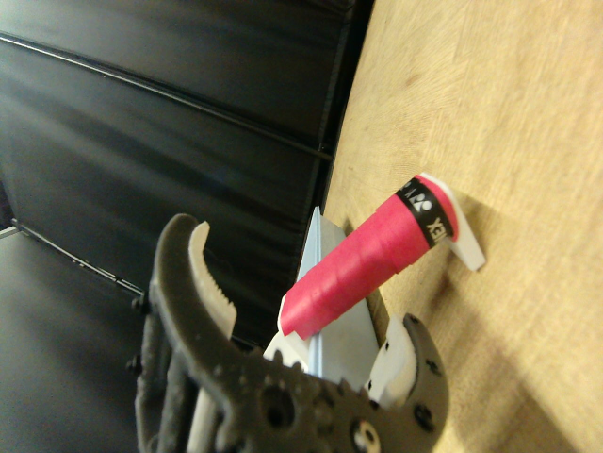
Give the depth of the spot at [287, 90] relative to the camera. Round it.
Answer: 0.76 m
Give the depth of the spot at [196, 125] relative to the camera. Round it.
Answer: 0.77 m
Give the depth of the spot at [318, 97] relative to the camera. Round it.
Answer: 0.76 m
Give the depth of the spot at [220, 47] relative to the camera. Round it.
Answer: 0.74 m
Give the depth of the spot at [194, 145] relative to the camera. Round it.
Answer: 0.78 m
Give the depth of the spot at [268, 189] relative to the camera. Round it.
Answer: 0.79 m
